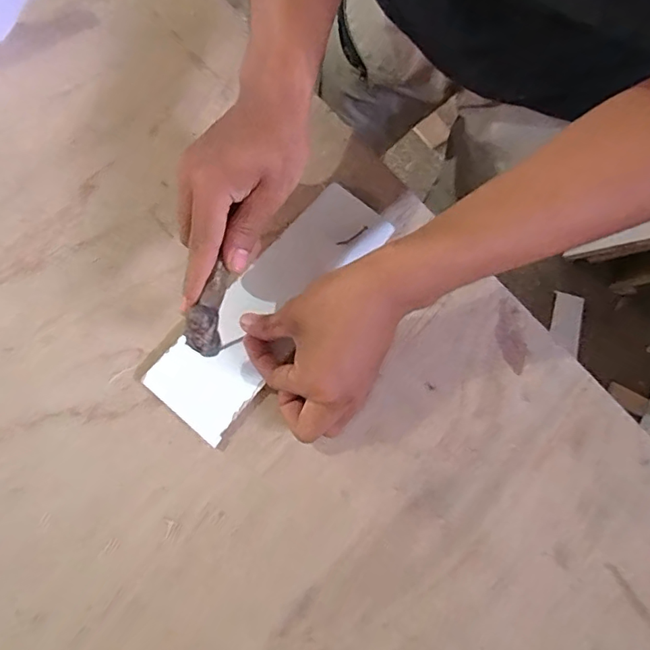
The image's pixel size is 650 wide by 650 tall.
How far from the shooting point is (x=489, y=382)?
0.426 m

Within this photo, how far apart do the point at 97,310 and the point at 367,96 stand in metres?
0.402

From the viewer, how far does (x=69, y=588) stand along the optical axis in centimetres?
36.3

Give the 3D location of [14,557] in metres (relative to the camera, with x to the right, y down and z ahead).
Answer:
(-0.223, 0.165, 0.363)

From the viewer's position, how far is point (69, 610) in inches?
14.17

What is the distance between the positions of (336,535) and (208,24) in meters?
0.491

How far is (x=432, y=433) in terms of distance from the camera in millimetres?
412

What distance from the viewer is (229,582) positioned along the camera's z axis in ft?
1.217

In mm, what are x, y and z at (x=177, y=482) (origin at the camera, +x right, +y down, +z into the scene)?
(-112, 117, 385)

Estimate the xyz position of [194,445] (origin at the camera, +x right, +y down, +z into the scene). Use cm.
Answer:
(-10.2, 9.1, 39.3)

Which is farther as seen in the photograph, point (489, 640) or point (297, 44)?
point (489, 640)

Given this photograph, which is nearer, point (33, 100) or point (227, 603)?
point (227, 603)

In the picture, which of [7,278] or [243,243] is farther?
[7,278]

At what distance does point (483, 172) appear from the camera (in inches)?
22.89

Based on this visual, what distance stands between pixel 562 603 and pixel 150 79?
22.15 inches

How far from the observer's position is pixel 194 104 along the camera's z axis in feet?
1.522

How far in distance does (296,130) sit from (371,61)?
10.71 inches

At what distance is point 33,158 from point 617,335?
4.552ft

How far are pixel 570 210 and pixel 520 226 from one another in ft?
0.097

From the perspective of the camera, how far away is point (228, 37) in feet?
1.583

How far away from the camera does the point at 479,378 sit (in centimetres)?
42.6

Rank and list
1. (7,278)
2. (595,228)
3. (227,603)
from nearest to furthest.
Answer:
(595,228) → (227,603) → (7,278)

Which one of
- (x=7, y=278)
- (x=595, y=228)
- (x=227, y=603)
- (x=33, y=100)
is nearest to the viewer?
(x=595, y=228)
